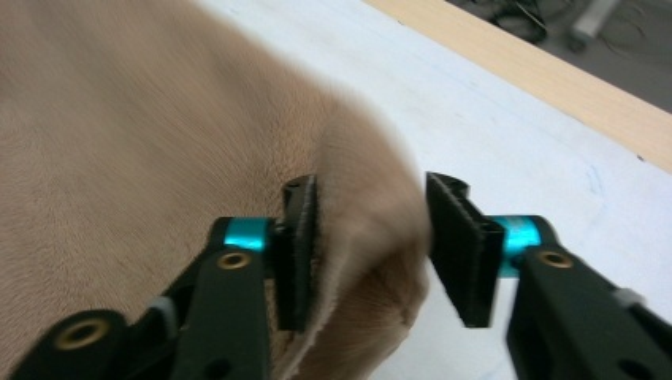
From the camera, how far is point column 18, row 114 in millimeters? Leave out the unit.
Answer: 206
From the camera, how far is point column 630, row 347 in millimeters? Leave out the unit.
Answer: 50
From the camera, how far is point column 514, row 48 in millimeters? Leave out the unit.
Answer: 278
From the camera, how far is point column 330, row 46 in millimeters? Leave out the unit.
Answer: 273
From the camera, how far is point column 102, row 300 in millimeters? Leave out the unit.
Answer: 156
From the camera, how far is point column 157, row 59 in millimeters? Leave out the unit.
Answer: 205
